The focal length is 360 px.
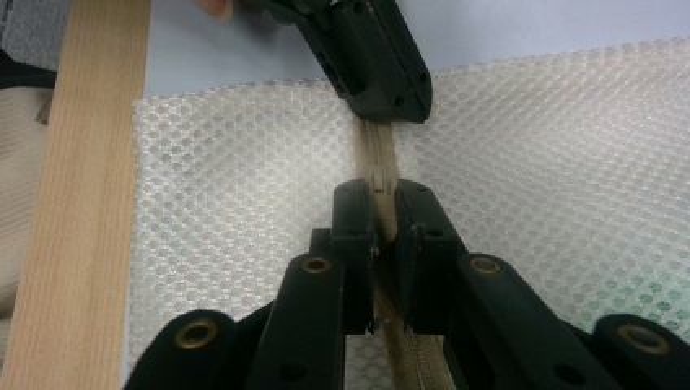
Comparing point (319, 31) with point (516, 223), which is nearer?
point (319, 31)

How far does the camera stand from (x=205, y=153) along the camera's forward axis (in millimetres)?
116

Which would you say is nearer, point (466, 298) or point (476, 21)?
point (466, 298)

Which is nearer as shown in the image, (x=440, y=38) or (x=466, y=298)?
(x=466, y=298)

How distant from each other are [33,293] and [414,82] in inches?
5.99

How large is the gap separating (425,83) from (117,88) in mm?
132

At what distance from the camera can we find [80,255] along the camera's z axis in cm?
13.2

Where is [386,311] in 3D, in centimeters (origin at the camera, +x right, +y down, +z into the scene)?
(1.1, 3.0, 9.0)

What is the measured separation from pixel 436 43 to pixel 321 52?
6.3 centimetres

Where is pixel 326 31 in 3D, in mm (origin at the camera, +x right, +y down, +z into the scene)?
(-5, -43, 93)

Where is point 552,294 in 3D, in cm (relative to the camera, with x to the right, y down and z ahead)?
(6.1, 2.9, 10.3)

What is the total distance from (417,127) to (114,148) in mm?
122

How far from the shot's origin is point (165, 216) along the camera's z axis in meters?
0.113

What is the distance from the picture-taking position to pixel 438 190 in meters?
0.115

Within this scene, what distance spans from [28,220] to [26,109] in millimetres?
58

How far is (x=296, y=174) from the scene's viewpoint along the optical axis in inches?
4.71

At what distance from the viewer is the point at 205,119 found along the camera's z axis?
11.6 centimetres

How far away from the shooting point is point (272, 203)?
0.118 meters

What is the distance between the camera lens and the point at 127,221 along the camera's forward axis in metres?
0.136

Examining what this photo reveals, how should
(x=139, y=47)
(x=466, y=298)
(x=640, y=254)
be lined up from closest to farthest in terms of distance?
1. (x=466, y=298)
2. (x=640, y=254)
3. (x=139, y=47)

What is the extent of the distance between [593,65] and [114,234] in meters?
0.186

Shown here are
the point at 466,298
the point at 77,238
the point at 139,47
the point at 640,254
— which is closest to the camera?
the point at 466,298

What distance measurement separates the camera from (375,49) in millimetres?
91
